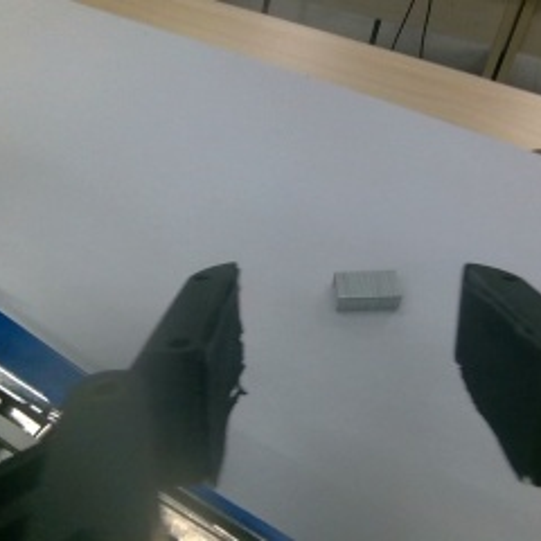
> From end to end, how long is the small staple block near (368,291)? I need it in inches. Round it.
About 1 inch.
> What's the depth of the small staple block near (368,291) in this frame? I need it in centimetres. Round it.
About 18 centimetres.
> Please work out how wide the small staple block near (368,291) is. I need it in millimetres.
About 14 millimetres.
